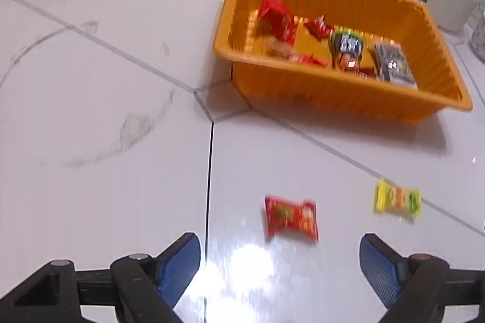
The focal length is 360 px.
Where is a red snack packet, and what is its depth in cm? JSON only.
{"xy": [292, 218], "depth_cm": 28.4}
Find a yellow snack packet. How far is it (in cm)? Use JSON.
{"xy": [395, 200], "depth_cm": 32.4}
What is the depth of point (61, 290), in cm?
7.4
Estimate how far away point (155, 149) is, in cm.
31.5
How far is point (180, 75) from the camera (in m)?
0.373
